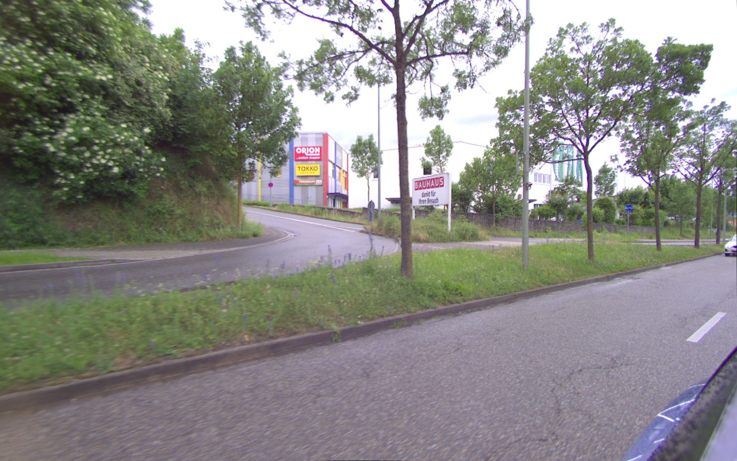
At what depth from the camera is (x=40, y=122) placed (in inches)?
454

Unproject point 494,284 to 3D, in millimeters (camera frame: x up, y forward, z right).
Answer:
(-1250, 8499, 2926)

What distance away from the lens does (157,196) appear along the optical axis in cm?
1415

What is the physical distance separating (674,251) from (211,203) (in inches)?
909

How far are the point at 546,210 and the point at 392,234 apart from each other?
23176mm

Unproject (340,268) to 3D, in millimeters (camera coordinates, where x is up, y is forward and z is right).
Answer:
(-822, 7652, -468)

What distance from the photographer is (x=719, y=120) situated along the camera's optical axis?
24467 millimetres

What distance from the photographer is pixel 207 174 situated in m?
16.9

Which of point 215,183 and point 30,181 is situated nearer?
point 30,181

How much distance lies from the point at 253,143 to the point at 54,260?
319 inches

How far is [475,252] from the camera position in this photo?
40.0 feet

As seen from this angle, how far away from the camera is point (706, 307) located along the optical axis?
7560mm

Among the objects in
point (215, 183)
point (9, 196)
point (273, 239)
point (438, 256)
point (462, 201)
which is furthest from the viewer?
point (462, 201)

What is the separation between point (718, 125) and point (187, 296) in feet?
115

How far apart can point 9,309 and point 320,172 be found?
48312mm

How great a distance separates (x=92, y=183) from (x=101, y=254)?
393 centimetres

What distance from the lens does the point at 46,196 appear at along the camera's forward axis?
38.8 feet

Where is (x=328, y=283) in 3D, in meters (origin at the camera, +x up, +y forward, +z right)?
(-0.97, 6.71, -0.62)

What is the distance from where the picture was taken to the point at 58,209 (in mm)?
11934

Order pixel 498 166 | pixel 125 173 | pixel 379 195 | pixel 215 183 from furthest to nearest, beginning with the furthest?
pixel 379 195, pixel 498 166, pixel 215 183, pixel 125 173

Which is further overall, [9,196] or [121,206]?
[121,206]

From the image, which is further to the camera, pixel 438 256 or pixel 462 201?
pixel 462 201

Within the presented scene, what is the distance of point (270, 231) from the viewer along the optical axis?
1984cm
